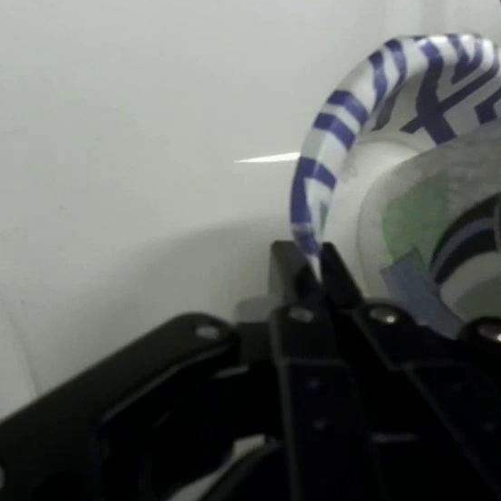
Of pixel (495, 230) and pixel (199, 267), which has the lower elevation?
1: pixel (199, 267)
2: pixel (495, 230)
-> 1: pixel (199, 267)
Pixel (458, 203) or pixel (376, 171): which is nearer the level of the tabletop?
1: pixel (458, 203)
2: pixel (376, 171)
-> 2: pixel (376, 171)
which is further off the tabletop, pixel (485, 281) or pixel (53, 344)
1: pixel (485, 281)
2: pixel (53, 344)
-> 1: pixel (485, 281)
